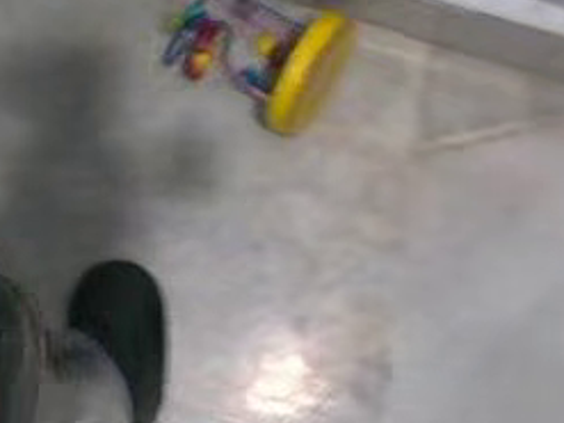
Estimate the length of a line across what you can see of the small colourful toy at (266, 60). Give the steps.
Actual span ~ 11.9 cm
Opposite edges: (172, 31), (336, 82)
Span in pixels = sqrt((336 - 172)**2 + (82 - 31)**2) = 172 px
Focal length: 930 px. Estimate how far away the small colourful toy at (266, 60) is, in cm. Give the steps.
Depth = focal length * actual span / span in pixels = 930 * 11.9 / 172 = 64.3 cm
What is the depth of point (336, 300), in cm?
65.2
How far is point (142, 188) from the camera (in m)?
0.644
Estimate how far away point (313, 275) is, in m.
0.651
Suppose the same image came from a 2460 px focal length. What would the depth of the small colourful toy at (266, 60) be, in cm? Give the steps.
Depth = focal length * actual span / span in pixels = 2460 * 11.9 / 172 = 170.2 cm
